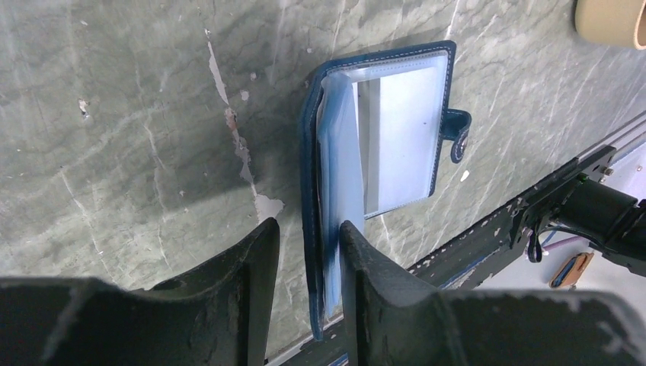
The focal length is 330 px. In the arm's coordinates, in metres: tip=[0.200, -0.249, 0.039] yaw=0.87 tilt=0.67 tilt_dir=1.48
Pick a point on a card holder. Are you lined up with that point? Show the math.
Card holder: at (378, 121)
Spot straight below the gripper: (308, 223)
Offset right in the picture ≈ 0.059 m
Offset up in the picture ≈ 0.030 m
Picture right, in the arm's axes = (cos(yaw), sin(yaw)) = (cos(0.87), sin(0.87)) = (0.645, 0.764)
Picture up, in the arm's axes = (-sin(yaw), cos(yaw)) = (-0.764, 0.645)
Move = offset right × picture right + offset up × picture up = 0.059 × (0.645, 0.764) + 0.030 × (-0.764, 0.645) = (0.015, 0.064) m
Goal = tip + move = (0.200, -0.249) + (0.015, 0.064) = (0.215, -0.185) m
Length of the move = √(0.015² + 0.064²) = 0.066 m
Lined up (within 0.02 m)? 0.066 ≥ 0.02, so no
